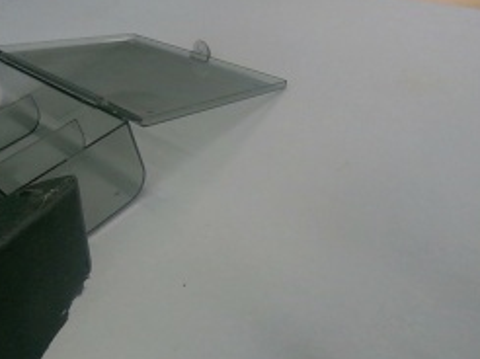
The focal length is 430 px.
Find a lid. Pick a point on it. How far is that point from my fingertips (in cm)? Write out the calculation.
Where the fingertips would meet: at (292, 225), depth ≈ 11.2 cm
Lid: at (151, 80), depth ≈ 32.4 cm
Forward = object depth − fingertip depth = 32.4 − 11.2 = 21.2 cm
Right of the fingertips ≈ -9.1 cm
Down from the fingertips ≈ -9.5 cm
Total distance = √(forward² + right² + down²) = √(21.2² + (-9.1)² + (-9.5)²) = 24.9 cm
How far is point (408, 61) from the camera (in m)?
0.309
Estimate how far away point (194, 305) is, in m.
0.180
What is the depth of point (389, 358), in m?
0.155
